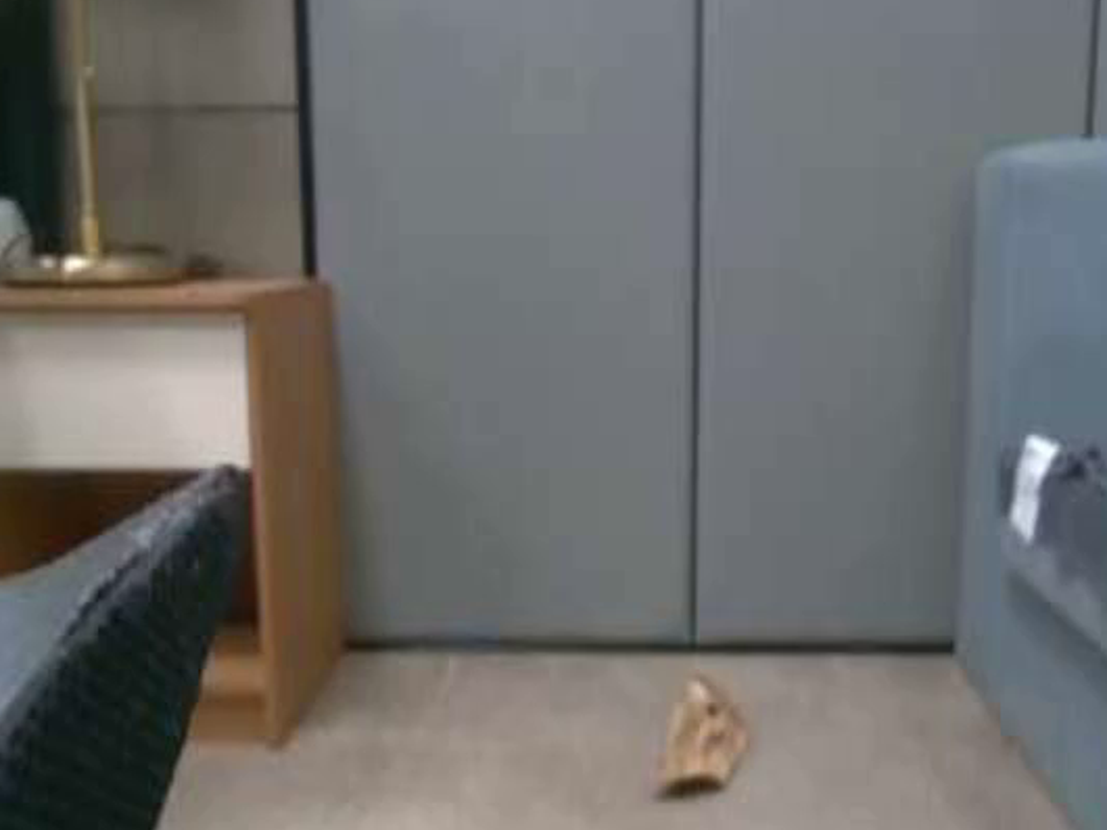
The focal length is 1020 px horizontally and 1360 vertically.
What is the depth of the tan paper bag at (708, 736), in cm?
131.1
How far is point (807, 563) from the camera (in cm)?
156.3
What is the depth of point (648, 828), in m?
1.117
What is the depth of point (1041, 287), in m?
1.279
